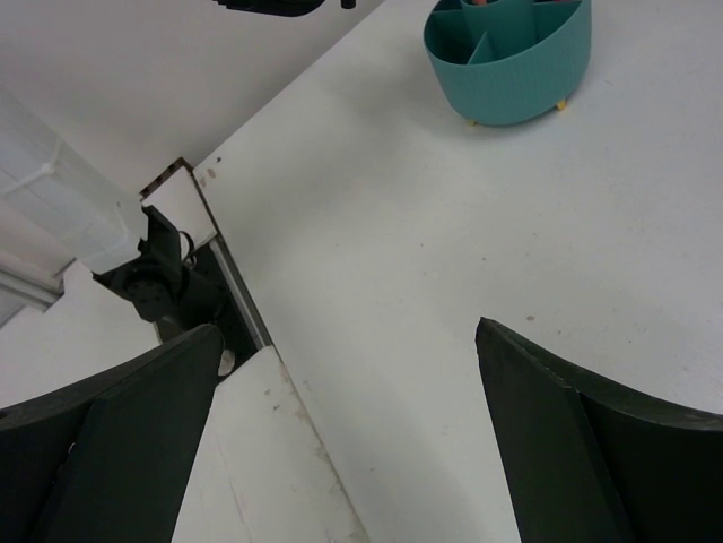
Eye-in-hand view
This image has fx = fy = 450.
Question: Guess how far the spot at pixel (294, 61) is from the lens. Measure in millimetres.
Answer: Roughly 706 mm

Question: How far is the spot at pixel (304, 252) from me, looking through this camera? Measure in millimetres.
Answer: Roughly 507 mm

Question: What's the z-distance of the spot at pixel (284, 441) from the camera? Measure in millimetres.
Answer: Roughly 409 mm

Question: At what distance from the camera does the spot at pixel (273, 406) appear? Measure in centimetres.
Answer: Roughly 43.1 cm

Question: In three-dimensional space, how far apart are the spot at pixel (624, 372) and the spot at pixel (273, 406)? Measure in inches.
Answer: Roughly 11.9 in

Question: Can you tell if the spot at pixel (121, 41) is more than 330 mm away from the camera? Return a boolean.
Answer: True

